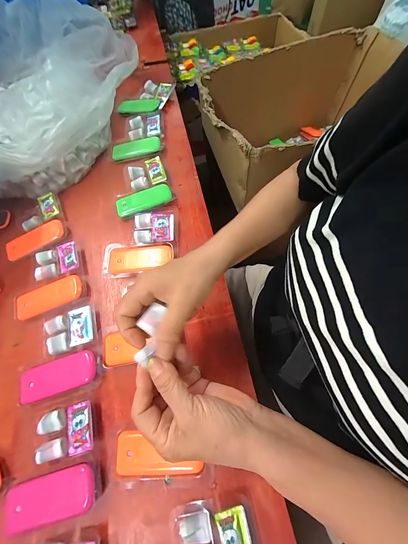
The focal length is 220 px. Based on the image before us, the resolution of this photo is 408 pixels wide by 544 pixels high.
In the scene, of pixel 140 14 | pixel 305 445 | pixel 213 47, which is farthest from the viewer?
pixel 213 47

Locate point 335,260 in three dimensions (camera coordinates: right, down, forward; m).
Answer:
(0.124, -0.011, 0.211)

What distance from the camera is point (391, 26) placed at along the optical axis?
1.193m

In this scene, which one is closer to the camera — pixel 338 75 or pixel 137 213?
pixel 137 213

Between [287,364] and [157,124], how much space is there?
52.2 centimetres

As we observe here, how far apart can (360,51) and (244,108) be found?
0.351 metres

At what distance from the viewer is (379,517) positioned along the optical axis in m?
0.169

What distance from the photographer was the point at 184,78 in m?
0.715

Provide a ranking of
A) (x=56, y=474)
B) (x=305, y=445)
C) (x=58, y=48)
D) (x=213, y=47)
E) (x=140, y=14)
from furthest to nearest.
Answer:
1. (x=213, y=47)
2. (x=140, y=14)
3. (x=58, y=48)
4. (x=56, y=474)
5. (x=305, y=445)

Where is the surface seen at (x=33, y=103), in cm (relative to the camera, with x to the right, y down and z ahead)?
(-28.9, -28.6, 38.1)

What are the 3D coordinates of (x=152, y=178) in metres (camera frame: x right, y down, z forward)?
(-0.099, -0.182, 0.437)

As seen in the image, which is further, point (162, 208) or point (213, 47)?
point (213, 47)

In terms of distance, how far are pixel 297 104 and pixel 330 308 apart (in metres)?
0.870

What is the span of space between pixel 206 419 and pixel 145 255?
0.263 m

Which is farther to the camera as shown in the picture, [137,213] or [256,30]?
[256,30]

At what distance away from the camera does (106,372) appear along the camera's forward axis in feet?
1.010

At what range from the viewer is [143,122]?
0.492 meters

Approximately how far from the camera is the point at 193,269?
8.71 inches

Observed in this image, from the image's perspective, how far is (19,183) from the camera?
16.09 inches

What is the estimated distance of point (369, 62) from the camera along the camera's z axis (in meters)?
0.639

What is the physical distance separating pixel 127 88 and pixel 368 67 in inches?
27.23

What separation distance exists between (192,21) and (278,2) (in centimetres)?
140.6

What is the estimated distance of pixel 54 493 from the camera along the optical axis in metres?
0.251
